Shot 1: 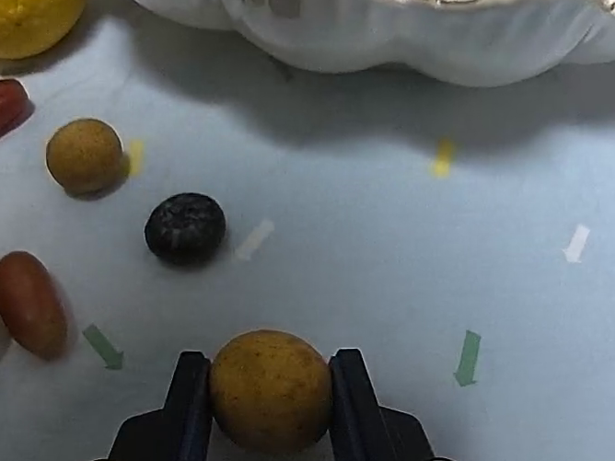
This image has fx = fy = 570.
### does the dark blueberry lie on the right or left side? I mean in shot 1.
Left.

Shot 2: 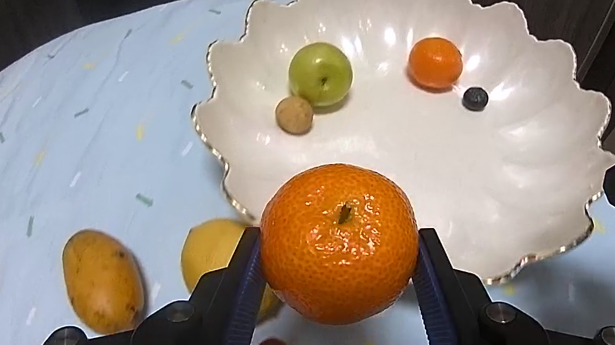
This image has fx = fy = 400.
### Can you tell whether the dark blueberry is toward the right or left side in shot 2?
Right.

